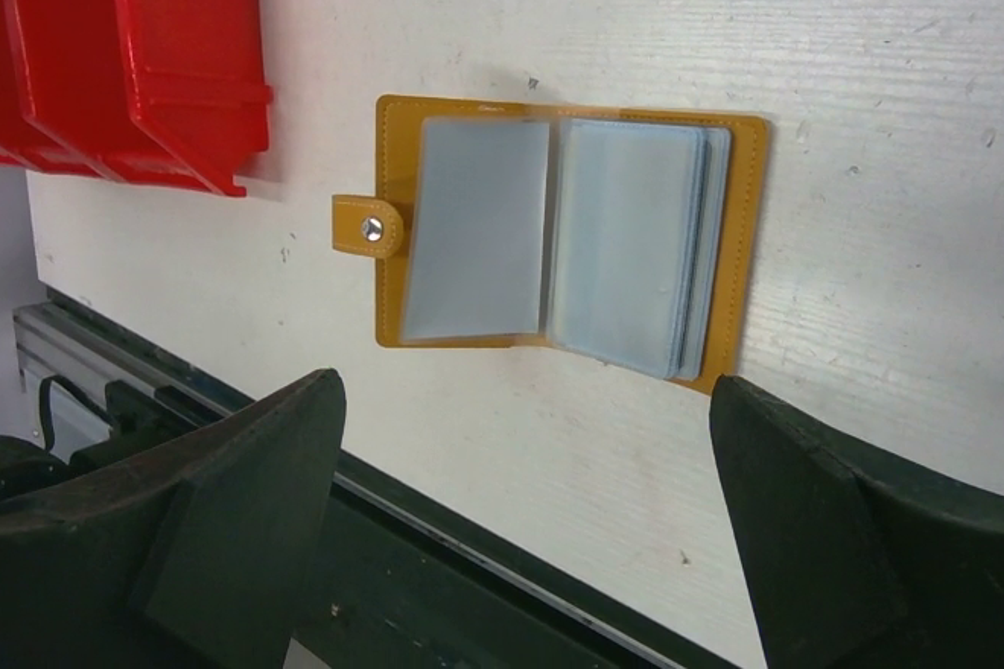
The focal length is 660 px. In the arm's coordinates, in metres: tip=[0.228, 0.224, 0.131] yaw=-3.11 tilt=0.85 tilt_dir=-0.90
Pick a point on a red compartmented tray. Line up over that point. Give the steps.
Red compartmented tray: at (123, 15)
Spot straight below the gripper: (704, 295)
Gap right in the picture ~ -0.256 m
Gap up in the picture ~ 0.113 m
Picture right, in the arm's axes = (cos(yaw), sin(yaw)) = (cos(-3.11), sin(-3.11)) = (-1.000, -0.032)
Picture up, in the arm's axes = (-sin(yaw), cos(yaw)) = (0.032, -1.000)
Move = gap right * picture right + gap up * picture up = -0.256 * (-1.000, -0.032) + 0.113 * (0.032, -1.000) = (0.260, -0.105) m
New position = tip + move = (0.228, 0.224) + (0.260, -0.105) = (0.488, 0.119) m
Distance to move = sqrt(0.260**2 + (-0.105)**2) = 0.280 m
Already lined up (within 0.02 m)? 0.280 >= 0.02, so no
